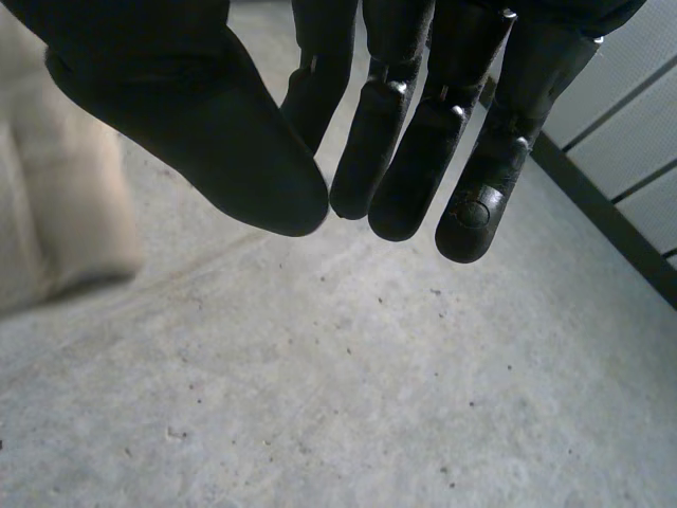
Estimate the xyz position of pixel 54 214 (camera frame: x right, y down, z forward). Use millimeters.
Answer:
(-394, -51, 580)

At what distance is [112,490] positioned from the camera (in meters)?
0.455

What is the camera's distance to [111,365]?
0.515 meters

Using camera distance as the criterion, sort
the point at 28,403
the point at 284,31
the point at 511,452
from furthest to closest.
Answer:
1. the point at 284,31
2. the point at 511,452
3. the point at 28,403

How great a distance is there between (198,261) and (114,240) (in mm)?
120

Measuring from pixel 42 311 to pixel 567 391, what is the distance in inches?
35.73

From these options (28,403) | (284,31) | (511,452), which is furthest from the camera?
(284,31)

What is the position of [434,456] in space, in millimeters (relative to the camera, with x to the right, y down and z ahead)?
(151, 314, 632)

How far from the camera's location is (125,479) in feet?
1.523

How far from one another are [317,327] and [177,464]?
0.268 metres

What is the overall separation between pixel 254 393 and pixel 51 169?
0.442m

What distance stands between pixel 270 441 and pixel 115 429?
7.39 inches

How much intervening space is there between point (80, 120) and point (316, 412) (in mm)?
593

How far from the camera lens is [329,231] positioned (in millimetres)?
773

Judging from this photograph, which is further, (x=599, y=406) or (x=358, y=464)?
(x=599, y=406)

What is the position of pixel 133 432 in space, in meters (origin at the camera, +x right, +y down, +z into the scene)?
(-0.238, 0.216, 0.490)

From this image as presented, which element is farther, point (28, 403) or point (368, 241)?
point (368, 241)

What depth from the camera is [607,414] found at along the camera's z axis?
33.11 inches

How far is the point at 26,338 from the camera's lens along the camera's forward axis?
49.2cm

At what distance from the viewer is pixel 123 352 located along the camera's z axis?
1.733ft

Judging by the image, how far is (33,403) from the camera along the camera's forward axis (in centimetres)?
46.4

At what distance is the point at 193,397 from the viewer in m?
0.536

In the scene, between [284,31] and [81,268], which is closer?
[81,268]
